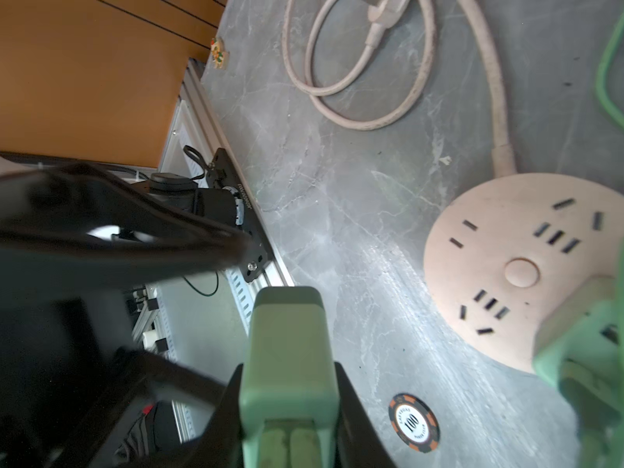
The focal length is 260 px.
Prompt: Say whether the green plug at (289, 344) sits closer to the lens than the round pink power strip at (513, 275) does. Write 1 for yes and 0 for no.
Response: 1

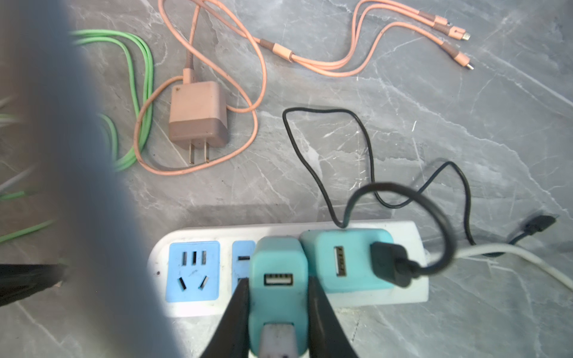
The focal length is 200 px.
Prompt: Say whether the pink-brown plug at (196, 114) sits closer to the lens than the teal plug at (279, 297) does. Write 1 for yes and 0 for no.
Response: 0

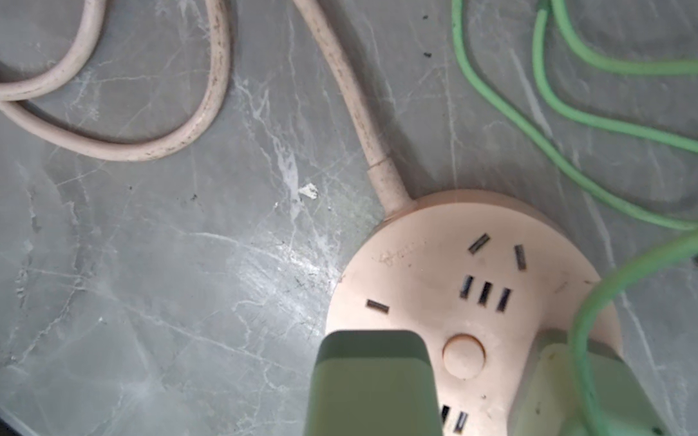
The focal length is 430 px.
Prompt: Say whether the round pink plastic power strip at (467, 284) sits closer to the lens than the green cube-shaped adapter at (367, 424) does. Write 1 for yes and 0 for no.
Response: 0

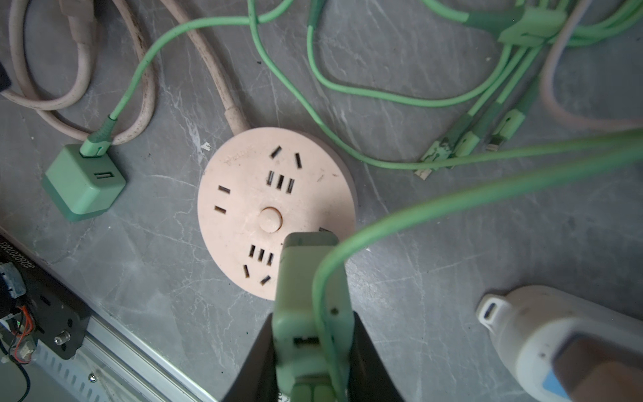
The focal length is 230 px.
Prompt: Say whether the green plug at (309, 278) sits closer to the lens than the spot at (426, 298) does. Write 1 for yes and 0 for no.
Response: 1

